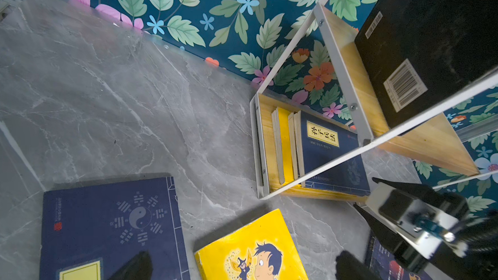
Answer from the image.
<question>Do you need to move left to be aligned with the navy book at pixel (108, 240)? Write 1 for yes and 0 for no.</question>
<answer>1</answer>
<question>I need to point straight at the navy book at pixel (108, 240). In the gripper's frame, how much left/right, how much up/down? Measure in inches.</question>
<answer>5.8 in to the left; 3.3 in down</answer>
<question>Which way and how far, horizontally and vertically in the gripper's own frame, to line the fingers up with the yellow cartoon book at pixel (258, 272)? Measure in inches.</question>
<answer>0.8 in to the right; 6.8 in down</answer>
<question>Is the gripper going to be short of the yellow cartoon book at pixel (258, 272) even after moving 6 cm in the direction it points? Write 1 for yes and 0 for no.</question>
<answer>1</answer>
